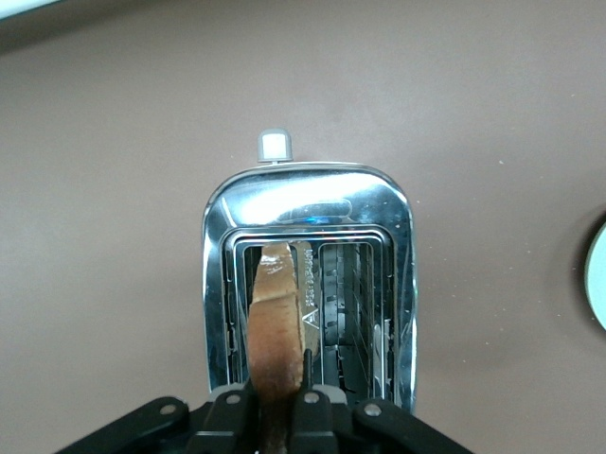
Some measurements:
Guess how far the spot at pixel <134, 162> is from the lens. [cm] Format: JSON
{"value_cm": 43.0}
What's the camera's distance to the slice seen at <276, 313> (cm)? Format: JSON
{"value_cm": 13.2}
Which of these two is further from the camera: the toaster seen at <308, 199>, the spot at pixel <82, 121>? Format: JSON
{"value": "spot at pixel <82, 121>"}
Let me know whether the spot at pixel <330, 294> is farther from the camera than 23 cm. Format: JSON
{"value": true}
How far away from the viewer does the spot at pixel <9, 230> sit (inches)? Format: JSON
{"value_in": 17.4}
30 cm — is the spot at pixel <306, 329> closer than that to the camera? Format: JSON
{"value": true}
